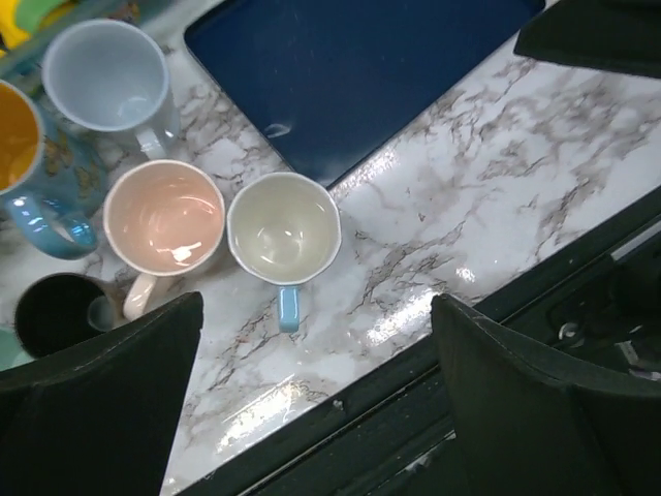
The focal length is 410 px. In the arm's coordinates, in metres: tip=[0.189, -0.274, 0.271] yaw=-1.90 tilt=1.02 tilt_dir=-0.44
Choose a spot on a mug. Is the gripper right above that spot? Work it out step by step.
Mug: at (283, 219)
Where the gripper would land: (287, 305)
Offset right in the picture ≈ 0.001 m
Offset up in the picture ≈ 0.084 m
Picture right, in the arm's axes = (cos(yaw), sin(yaw)) = (cos(-1.90), sin(-1.90)) = (-0.323, -0.946)
Picture up, in the arm's axes = (-sin(yaw), cos(yaw)) = (0.946, -0.323)
Move = offset right × picture right + offset up × picture up = 0.001 × (-0.323, -0.946) + 0.084 × (0.946, -0.323) = (0.079, -0.028) m
New position = tip + move = (0.189, -0.274) + (0.079, -0.028) = (0.268, -0.302) m
Distance to move = √(0.079² + (-0.028)²) = 0.084 m
Lined up (within 0.02 m)? 0.084 ≥ 0.02, so no
